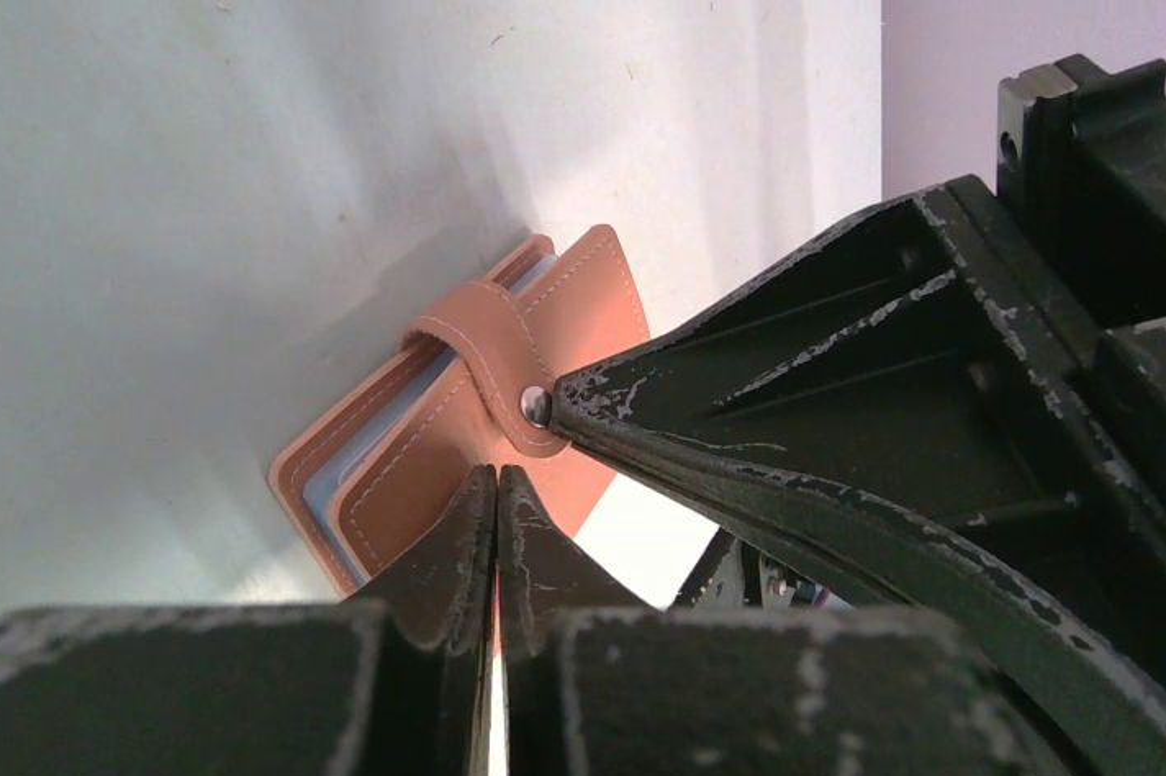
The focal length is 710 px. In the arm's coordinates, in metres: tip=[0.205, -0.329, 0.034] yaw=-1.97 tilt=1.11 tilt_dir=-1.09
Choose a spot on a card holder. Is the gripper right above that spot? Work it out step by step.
Card holder: pixel (367, 475)
Going straight down, the gripper lands at: (495, 479)
Offset right in the image ≈ -0.029 m
Offset up in the image ≈ 0.005 m
Image right, in the arm's axes = (cos(yaw), sin(yaw)) = (cos(-1.97), sin(-1.97)) = (-0.389, -0.921)
Image up, in the arm's axes = (-sin(yaw), cos(yaw)) = (0.921, -0.389)
Move = offset right × image right + offset up × image up = -0.029 × (-0.389, -0.921) + 0.005 × (0.921, -0.389) = (0.016, 0.025) m
Target = tip + move = (0.205, -0.329) + (0.016, 0.025) = (0.221, -0.304) m
Length of the move = √(0.016² + 0.025²) = 0.030 m
Lined up (within 0.02 m)? 0.030 ≥ 0.02, so no
